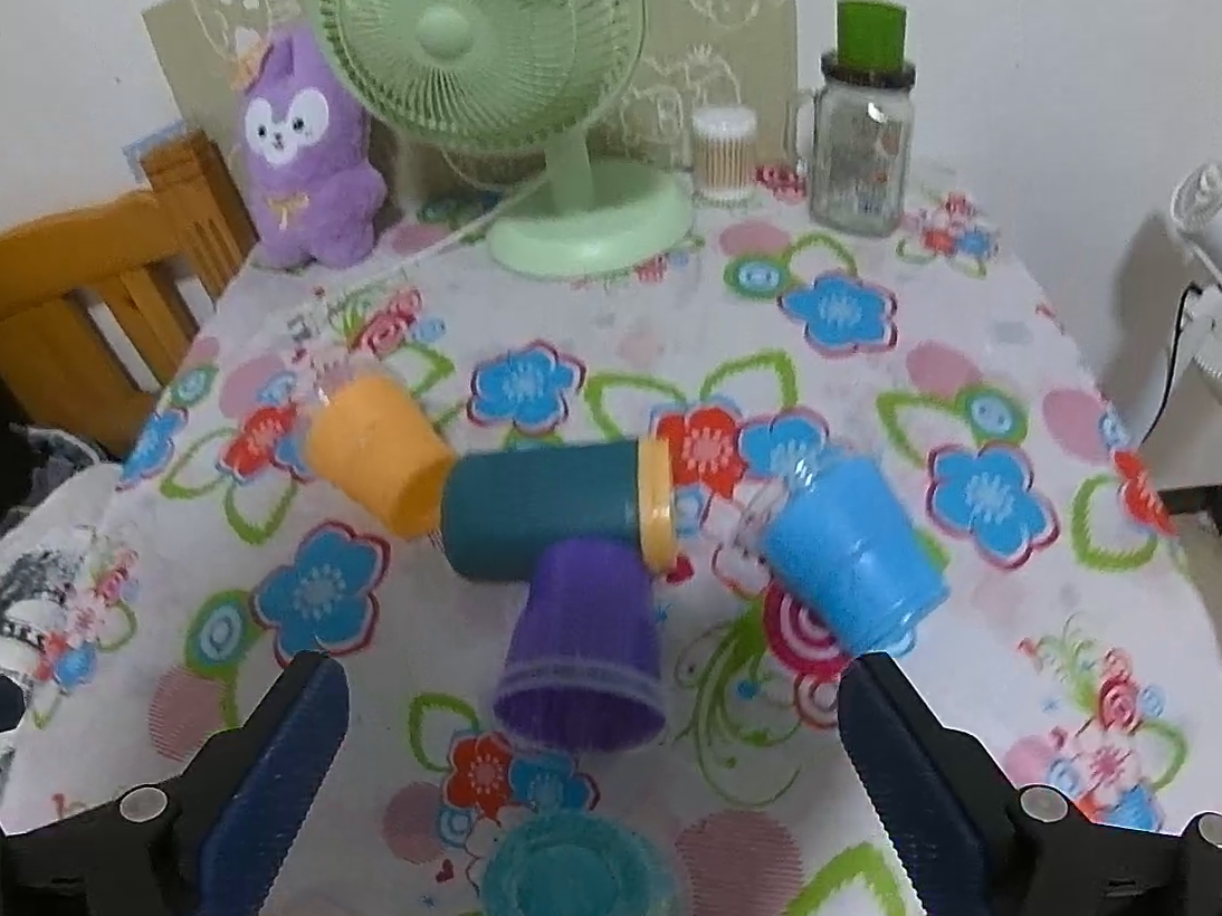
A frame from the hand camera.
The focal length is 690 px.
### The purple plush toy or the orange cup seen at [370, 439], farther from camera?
purple plush toy

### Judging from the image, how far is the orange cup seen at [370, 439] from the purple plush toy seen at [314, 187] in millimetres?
311

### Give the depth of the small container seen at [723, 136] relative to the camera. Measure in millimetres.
502

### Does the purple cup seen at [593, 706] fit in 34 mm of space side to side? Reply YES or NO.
NO

